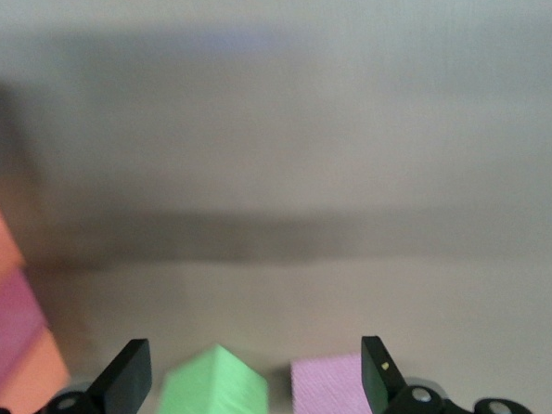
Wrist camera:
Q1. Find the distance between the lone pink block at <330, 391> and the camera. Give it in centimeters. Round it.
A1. 26 centimeters.

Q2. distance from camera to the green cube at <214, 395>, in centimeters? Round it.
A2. 25 centimeters.

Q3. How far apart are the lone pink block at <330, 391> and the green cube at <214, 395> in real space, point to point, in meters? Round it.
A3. 0.08 meters.

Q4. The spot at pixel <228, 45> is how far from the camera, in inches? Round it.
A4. 7 inches.

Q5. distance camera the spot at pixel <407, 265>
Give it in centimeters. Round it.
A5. 24 centimeters.

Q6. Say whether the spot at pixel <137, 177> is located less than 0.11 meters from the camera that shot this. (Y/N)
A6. N.

